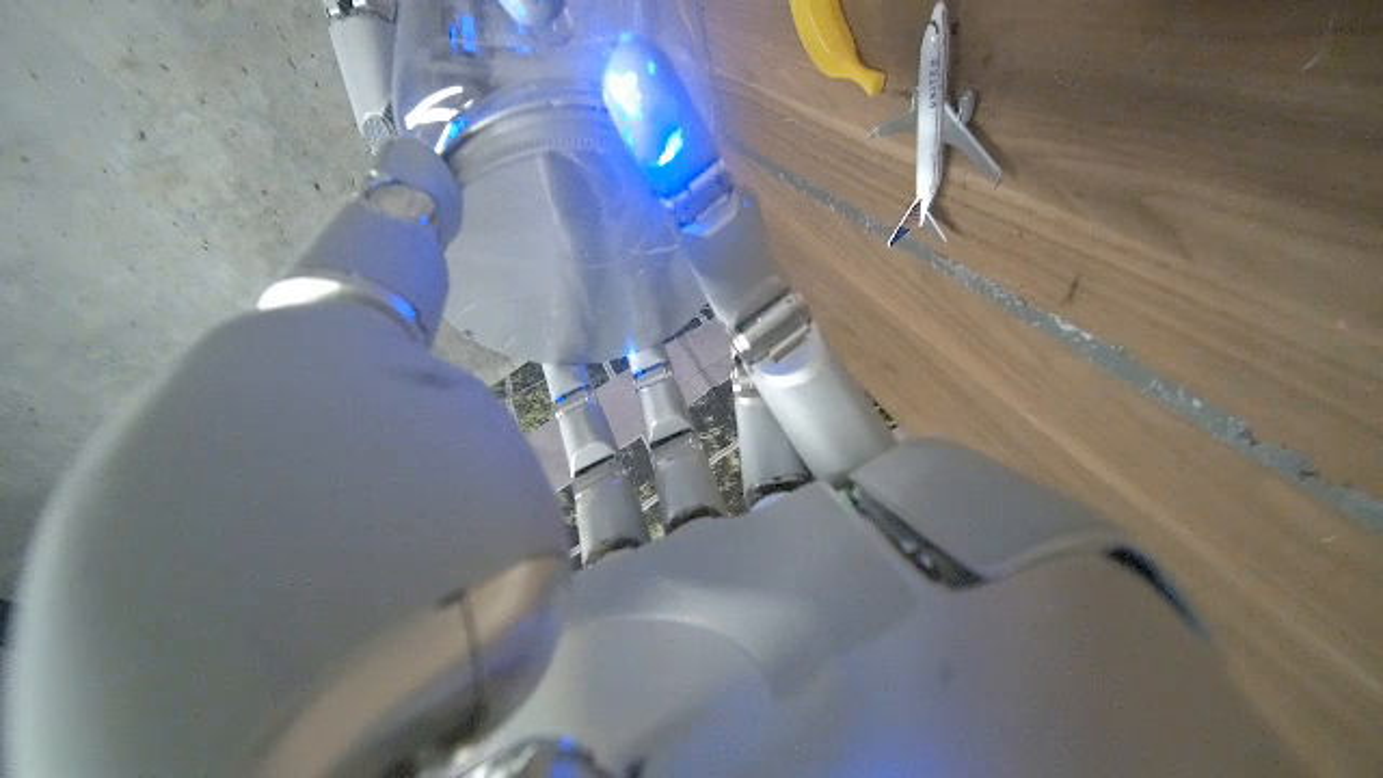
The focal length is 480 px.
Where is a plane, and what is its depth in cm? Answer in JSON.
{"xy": [938, 119], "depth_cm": 30.9}
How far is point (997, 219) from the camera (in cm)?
31.7
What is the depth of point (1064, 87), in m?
0.246
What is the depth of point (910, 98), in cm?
33.5
